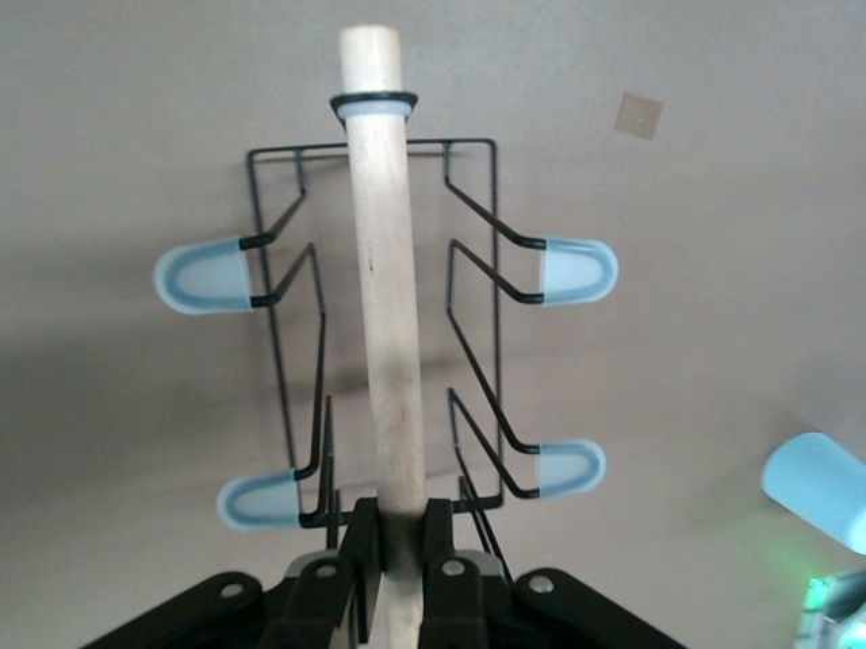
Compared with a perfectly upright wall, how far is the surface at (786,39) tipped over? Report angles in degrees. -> 90
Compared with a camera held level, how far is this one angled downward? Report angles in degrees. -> 67
